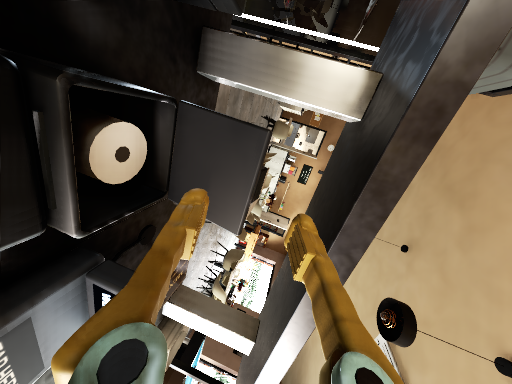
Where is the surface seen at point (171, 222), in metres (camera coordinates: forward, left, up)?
(0.094, 0.043, -0.016)

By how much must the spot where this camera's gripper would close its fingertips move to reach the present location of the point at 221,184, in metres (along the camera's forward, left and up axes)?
(0.065, 0.032, 0.028)

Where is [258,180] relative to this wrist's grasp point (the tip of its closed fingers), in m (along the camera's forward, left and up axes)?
(0.058, -0.008, 0.032)

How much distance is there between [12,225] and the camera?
0.399ft

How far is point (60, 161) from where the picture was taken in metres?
0.121

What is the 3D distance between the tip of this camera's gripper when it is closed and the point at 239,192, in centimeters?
6.3

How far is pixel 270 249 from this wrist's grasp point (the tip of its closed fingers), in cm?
1084.9

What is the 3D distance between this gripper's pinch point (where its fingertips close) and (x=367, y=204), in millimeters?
152

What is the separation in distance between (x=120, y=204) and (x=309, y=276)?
197mm

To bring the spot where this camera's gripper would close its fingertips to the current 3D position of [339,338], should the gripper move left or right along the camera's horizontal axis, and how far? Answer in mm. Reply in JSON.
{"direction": "right", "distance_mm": 35}

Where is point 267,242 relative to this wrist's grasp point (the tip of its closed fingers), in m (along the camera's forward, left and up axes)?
(10.259, -0.649, -2.805)

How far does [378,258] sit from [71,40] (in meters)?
3.861

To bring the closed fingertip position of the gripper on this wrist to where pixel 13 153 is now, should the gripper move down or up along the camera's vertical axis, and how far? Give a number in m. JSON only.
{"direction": "up", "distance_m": 0.043}

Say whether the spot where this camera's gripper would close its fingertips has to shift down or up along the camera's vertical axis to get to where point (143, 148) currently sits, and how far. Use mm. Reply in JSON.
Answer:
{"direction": "up", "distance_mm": 67}

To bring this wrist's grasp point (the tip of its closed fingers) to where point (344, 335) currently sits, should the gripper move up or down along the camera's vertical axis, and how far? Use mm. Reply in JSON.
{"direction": "down", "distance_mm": 31}

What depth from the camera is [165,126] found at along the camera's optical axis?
20.9cm

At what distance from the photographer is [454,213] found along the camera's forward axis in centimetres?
208.6

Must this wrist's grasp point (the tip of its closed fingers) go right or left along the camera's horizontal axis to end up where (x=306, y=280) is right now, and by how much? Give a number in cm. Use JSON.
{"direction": "right", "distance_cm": 3.3}

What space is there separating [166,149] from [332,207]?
0.806 feet

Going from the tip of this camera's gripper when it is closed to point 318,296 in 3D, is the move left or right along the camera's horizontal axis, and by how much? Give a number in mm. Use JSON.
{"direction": "right", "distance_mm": 35}
